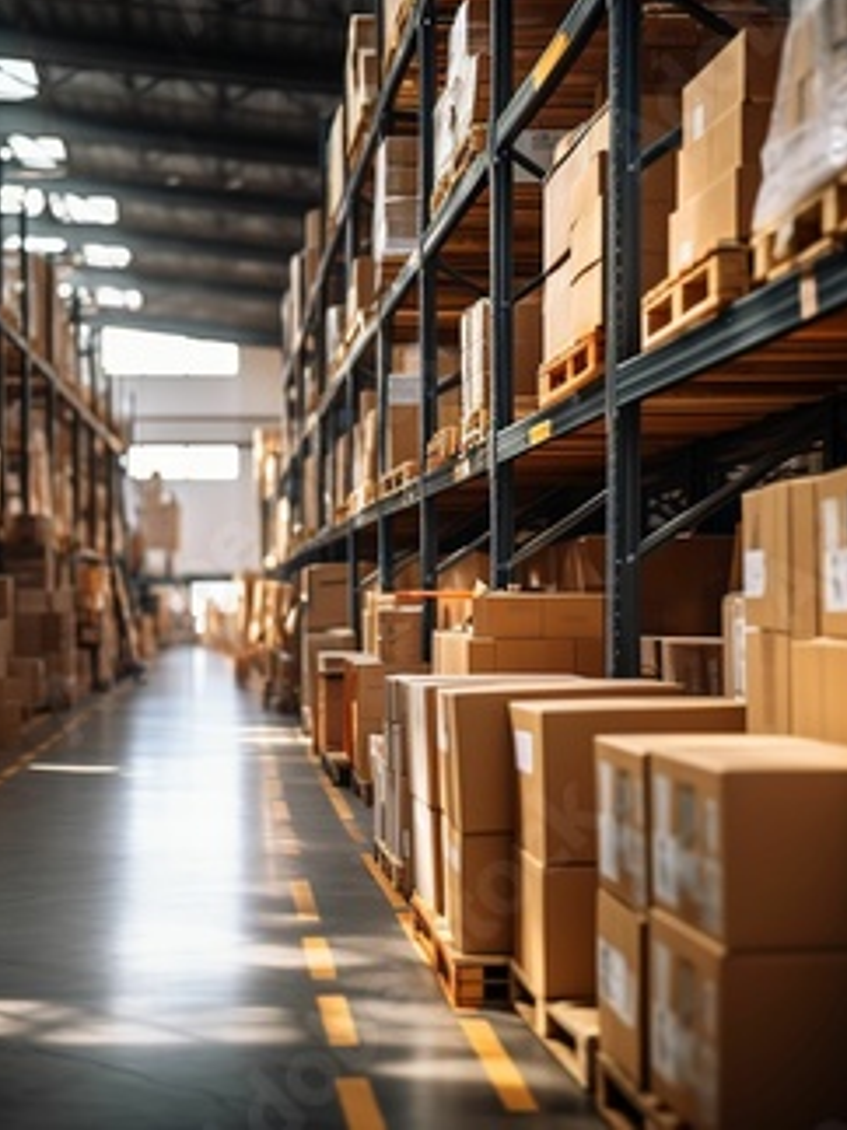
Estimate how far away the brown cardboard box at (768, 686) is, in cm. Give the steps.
Edges: (768, 629), (768, 733)
Real size: about 30.9 cm
Apparent size = 733 - 629 = 104 px
Focal length: about 1600 px
Distance from the camera = focal length * real size / apparent size = 1600 * 30.9 / 104 = 475.4 cm
